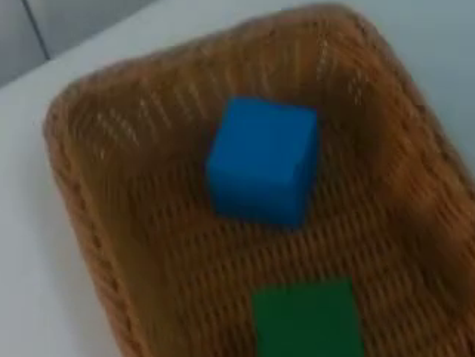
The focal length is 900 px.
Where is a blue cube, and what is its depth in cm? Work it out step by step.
Position in the image: (265, 153)
Endpoints: (250, 220), (274, 104)
Size in pixels = sqrt((274 - 250)**2 + (220 - 104)**2) = 118 px
Physical size ~ 6.6 cm
Depth = focal length * physical size / size in pixels = 900 * 6.6 / 118 = 50.3 cm
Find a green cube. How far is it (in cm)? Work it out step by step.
Position in the image: (311, 356)
Endpoints: (258, 353), (359, 339)
Size in pixels = sqrt((359 - 258)**2 + (353 - 339)**2) = 102 px
Physical size ~ 4.8 cm
Depth = focal length * physical size / size in pixels = 900 * 4.8 / 102 = 42.4 cm
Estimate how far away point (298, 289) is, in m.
0.438
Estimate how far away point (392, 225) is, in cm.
51.6
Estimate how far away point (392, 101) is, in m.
0.502
